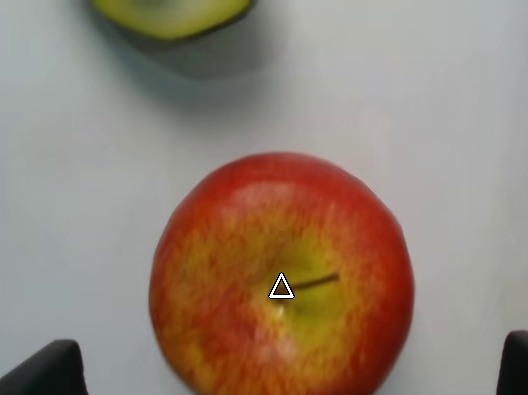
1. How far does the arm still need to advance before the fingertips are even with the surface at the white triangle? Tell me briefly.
I'd say 2.4 cm.
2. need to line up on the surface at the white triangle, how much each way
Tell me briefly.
About 0.4 cm to the left and 0.3 cm up.
